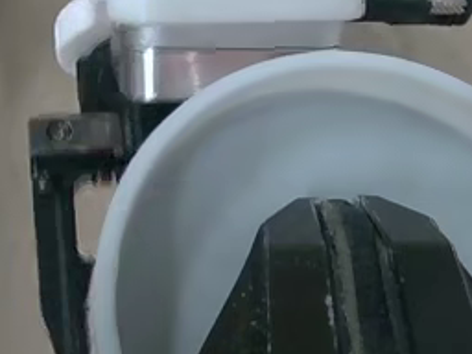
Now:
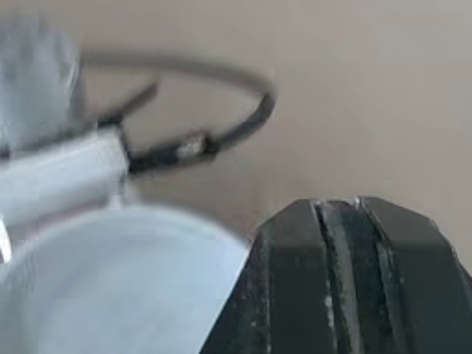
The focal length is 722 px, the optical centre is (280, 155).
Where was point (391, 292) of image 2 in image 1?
on the gripper
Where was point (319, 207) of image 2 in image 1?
on the gripper
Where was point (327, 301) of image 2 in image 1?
on the gripper
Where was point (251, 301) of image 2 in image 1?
on the gripper
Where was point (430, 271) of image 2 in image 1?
on the gripper
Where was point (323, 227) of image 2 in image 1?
on the gripper
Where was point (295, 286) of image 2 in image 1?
on the gripper
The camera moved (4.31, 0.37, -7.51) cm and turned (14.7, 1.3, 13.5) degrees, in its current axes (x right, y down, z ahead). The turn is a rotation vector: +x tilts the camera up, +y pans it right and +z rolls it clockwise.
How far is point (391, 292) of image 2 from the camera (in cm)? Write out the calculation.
Same point in image 1: it moves with the camera, so can't triangulate
Depth ~ 6.9 cm
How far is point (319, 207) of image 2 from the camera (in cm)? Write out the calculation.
Same point in image 1: it moves with the camera, so can't triangulate
Depth ~ 8.4 cm
